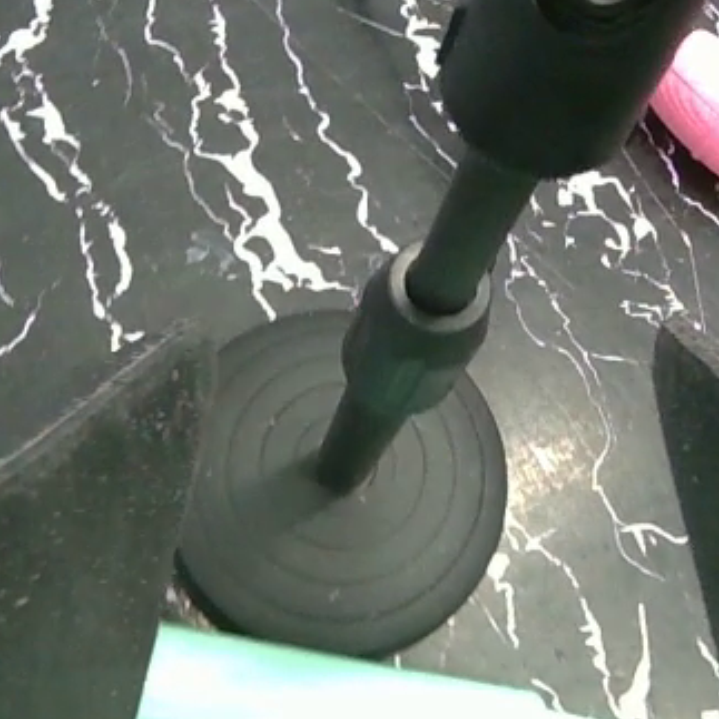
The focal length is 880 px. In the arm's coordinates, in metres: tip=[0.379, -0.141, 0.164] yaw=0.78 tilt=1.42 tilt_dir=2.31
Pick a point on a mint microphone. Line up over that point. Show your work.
Mint microphone: pixel (352, 715)
Spot straight below the gripper: (433, 340)
Error right in the picture: about 0.008 m (measured parallel to the ground, though from here the point appears left of the landing spot)
Error up in the picture: about -0.053 m
Picture right, in the arm's axes = (cos(yaw), sin(yaw)) = (cos(0.78), sin(0.78)) = (0.711, 0.703)
Picture up, in the arm's axes = (-sin(yaw), cos(yaw)) = (-0.703, 0.711)
Move = error right * picture right + error up * picture up = 0.008 * (0.711, 0.703) + (-0.053) * (-0.703, 0.711) = (0.043, -0.032) m
Goal = tip + move = (0.379, -0.141) + (0.043, -0.032) = (0.422, -0.173) m
Distance to move = sqrt(0.043^2 + (-0.032)^2) = 0.054 m
Lined up before the move (within 0.02 m)? 0.054 >= 0.02, so no
